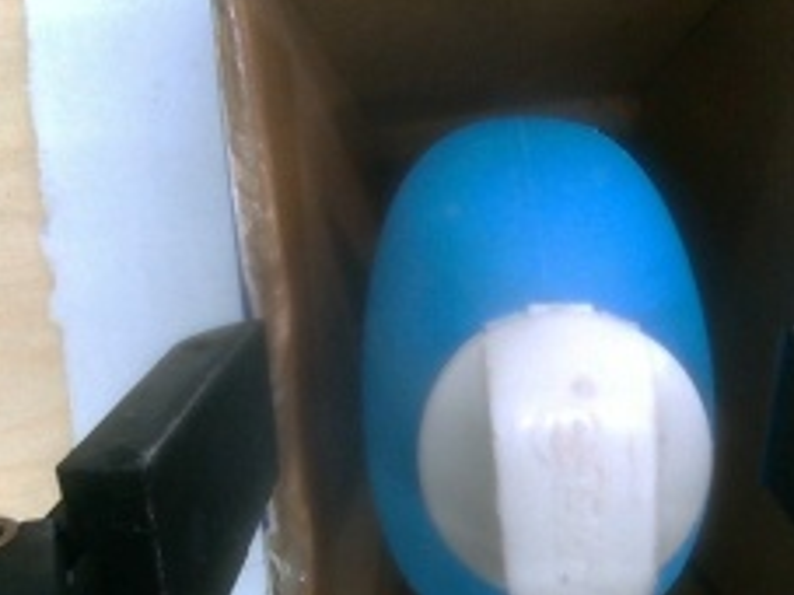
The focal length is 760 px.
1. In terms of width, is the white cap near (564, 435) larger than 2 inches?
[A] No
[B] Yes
A
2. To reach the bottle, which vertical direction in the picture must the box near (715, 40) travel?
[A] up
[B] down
B
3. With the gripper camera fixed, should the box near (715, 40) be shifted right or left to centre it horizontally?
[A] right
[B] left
B
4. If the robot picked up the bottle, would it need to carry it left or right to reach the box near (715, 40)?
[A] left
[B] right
B
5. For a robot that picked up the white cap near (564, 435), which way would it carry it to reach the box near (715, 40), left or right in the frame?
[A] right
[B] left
A
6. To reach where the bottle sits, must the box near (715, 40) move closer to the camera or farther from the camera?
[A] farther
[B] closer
B
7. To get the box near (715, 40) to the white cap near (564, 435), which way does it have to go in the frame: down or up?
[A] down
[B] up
A
